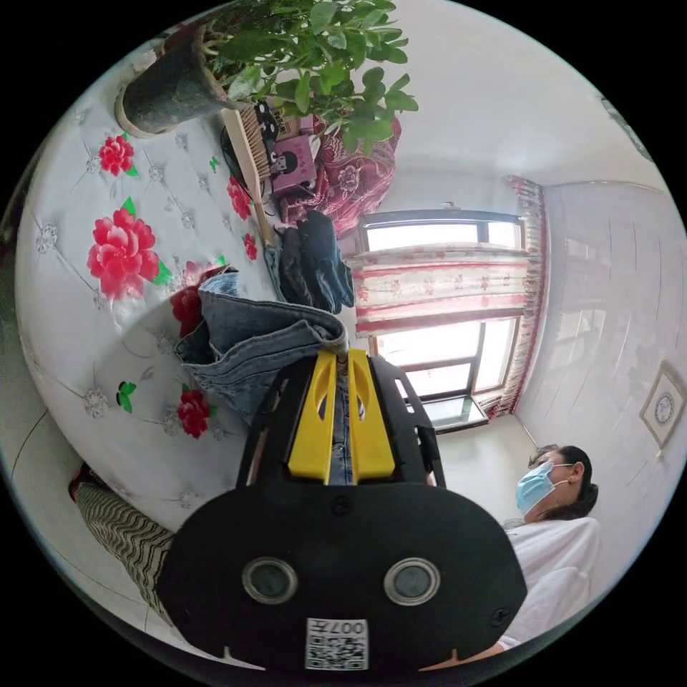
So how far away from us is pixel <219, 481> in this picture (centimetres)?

The camera is 31 cm from pixel <219, 481>.

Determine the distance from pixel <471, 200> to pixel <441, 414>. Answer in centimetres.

Close to 331 cm.

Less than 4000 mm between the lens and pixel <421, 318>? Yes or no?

yes

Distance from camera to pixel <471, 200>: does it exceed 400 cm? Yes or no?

no

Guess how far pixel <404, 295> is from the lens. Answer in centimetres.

Close to 229 cm.

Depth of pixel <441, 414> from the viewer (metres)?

It's 3.25 m away.

